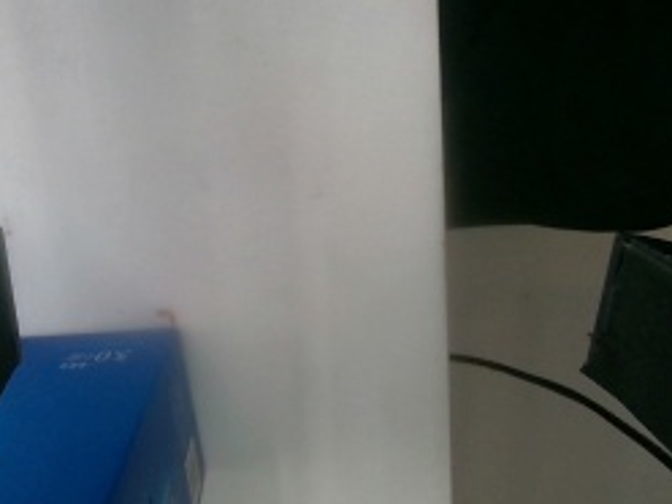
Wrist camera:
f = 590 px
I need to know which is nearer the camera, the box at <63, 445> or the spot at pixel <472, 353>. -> The box at <63, 445>.
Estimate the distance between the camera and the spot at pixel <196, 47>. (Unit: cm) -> ~26.2 cm.
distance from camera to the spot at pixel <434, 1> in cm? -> ~26.5 cm.
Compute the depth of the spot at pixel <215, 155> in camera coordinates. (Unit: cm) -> ~28.0 cm.
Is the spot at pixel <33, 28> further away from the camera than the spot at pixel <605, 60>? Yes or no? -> No.
